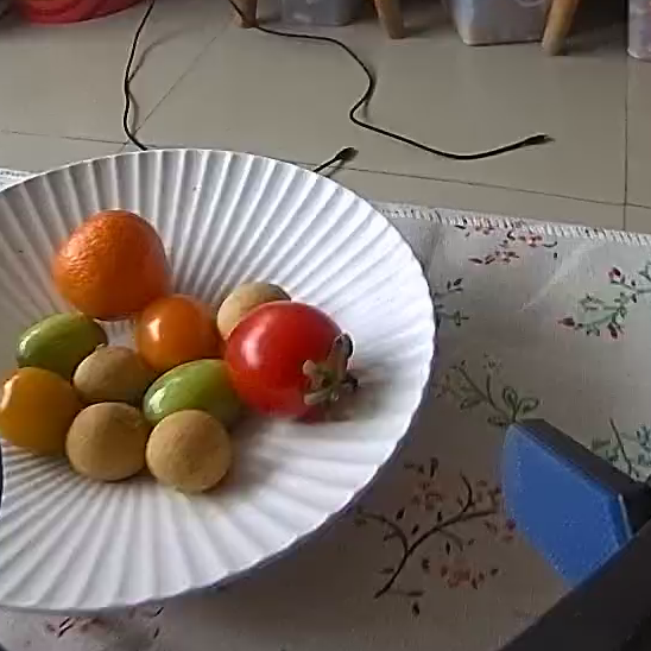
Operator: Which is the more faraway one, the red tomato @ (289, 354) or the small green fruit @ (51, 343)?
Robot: My answer is the small green fruit.
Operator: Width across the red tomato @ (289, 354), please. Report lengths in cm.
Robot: About 3.7 centimetres.
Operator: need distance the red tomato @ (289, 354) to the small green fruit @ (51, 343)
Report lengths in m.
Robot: ~0.091 metres
